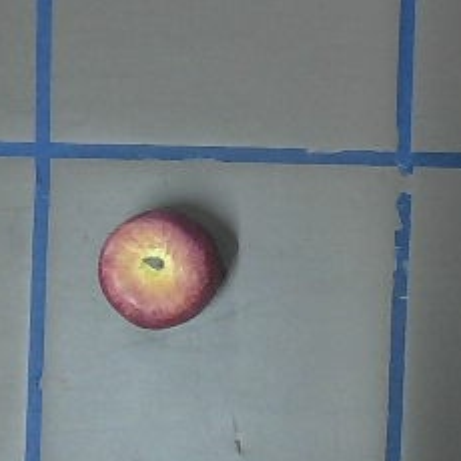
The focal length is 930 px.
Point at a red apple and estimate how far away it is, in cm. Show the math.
Location: (161, 271)
Edge pixels: (117, 310), (201, 226)
Apparent size = sqrt((201 - 117)**2 + (310 - 226)**2) = 119 px
Actual size ~ 7.1 cm
Distance = focal length * actual size / apparent size = 930 * 7.1 / 119 = 55.5 cm
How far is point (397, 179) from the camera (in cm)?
60.4
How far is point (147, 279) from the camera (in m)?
0.552
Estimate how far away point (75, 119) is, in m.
0.614
